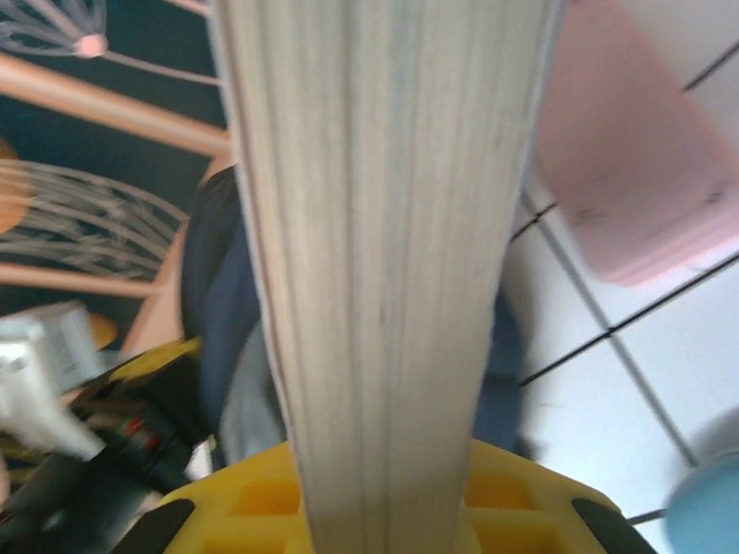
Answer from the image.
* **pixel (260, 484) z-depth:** 7.0 centimetres
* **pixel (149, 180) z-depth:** 62.8 centimetres
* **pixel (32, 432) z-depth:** 22.4 centimetres
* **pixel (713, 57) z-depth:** 26.3 centimetres
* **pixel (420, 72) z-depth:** 4.3 centimetres
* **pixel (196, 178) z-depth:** 64.5 centimetres
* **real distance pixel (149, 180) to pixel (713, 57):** 62.2 centimetres
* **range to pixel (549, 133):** 31.0 centimetres
